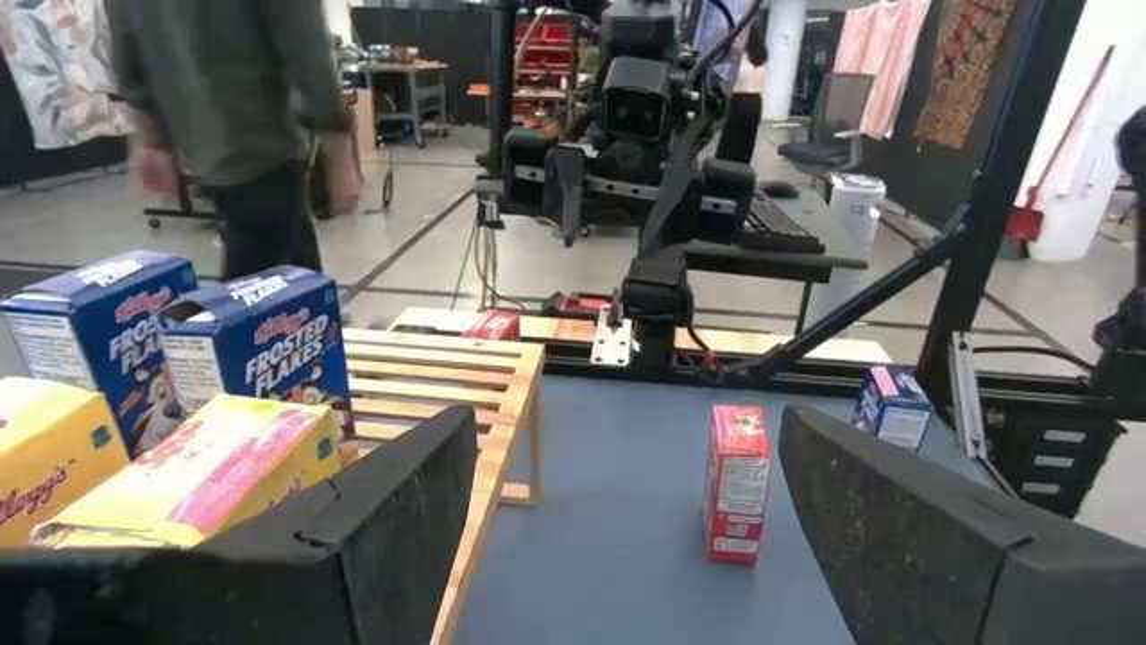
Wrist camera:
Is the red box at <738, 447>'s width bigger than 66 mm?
No
